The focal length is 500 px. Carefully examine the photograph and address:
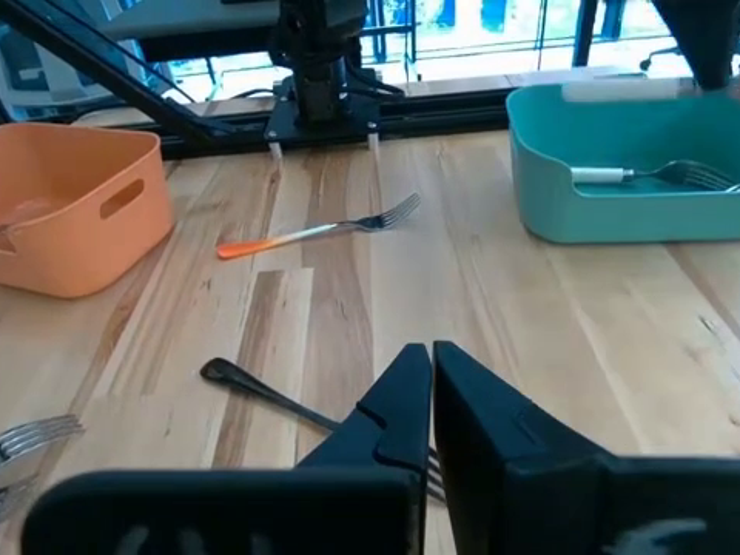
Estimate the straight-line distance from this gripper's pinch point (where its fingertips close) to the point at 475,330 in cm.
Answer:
22.4

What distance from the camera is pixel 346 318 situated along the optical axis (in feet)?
1.134

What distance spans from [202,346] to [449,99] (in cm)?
41.5

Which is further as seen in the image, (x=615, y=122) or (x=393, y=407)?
(x=615, y=122)

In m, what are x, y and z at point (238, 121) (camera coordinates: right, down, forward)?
(-0.157, -0.187, 0.599)

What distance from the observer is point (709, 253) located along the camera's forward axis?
36.0 centimetres

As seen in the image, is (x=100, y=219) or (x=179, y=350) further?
(x=100, y=219)

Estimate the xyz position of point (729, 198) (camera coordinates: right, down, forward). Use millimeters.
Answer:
(247, -54, 334)

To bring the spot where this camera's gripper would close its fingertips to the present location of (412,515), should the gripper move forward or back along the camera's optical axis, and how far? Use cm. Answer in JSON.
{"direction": "back", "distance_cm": 7.2}

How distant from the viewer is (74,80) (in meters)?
1.786

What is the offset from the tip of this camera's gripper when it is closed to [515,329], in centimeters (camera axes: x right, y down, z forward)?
(8.2, 1.5, 21.4)

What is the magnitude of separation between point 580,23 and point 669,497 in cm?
271.8

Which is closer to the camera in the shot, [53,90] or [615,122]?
[615,122]

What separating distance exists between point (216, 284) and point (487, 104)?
0.387 m

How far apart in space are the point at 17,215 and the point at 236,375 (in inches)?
13.24

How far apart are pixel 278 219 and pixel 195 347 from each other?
0.512ft

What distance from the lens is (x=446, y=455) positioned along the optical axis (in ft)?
0.283

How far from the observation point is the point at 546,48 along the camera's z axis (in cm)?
307.0

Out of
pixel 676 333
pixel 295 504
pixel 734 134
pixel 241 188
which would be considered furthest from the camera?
pixel 241 188

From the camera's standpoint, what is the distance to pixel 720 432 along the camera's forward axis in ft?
0.829

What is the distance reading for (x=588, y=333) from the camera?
0.313m

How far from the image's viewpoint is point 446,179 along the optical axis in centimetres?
48.0

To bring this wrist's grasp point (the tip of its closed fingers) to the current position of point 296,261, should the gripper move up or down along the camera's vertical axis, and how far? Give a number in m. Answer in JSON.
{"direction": "up", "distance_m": 0.031}

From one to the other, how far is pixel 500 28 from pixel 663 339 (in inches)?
130.32

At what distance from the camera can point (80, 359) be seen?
33.8cm

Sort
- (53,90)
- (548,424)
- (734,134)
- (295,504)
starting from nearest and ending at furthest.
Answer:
1. (295,504)
2. (548,424)
3. (734,134)
4. (53,90)

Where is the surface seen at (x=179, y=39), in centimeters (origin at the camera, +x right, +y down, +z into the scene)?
(-32.2, -40.3, 84.9)
